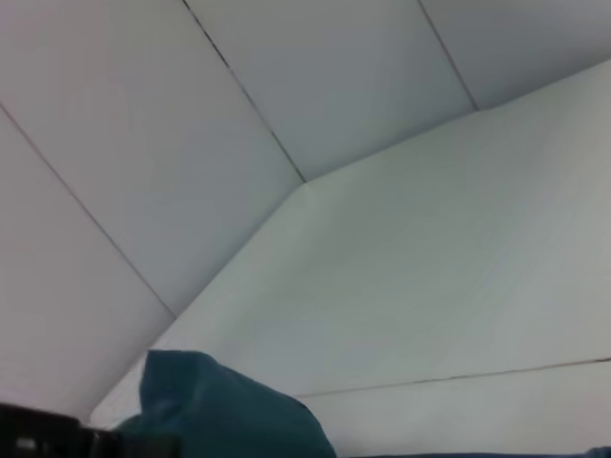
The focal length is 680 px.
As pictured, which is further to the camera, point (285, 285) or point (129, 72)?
point (129, 72)

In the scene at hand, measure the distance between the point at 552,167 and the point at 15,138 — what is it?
0.678m

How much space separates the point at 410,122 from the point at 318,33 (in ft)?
0.656

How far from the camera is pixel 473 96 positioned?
39.94 inches

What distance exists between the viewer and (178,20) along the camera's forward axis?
115.9cm

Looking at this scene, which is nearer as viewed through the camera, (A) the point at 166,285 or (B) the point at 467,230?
(B) the point at 467,230

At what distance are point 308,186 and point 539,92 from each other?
0.478m

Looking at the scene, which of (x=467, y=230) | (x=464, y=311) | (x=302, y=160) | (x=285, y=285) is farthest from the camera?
(x=302, y=160)

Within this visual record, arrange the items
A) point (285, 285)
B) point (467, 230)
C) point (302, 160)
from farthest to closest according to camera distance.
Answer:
1. point (302, 160)
2. point (285, 285)
3. point (467, 230)

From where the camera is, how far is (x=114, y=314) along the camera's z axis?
3.236 ft

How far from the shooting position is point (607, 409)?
38.3cm

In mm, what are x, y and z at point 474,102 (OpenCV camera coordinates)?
(252, -189, 1020)

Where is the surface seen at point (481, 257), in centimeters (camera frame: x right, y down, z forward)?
(16.3, 2.6, 63.1)

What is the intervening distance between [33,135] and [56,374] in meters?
0.322

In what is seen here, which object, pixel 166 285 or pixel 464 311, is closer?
pixel 464 311

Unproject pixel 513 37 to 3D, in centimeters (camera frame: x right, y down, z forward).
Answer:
(28.1, -25.9, 93.3)

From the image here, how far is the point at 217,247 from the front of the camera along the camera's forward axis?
3.714 feet

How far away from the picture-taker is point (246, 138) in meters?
1.216

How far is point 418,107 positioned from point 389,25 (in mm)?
135

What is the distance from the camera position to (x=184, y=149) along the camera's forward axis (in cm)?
112.0

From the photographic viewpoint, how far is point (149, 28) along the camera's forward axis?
1.115 meters

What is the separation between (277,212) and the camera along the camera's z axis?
4.067ft

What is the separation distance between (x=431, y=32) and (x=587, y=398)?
701 mm
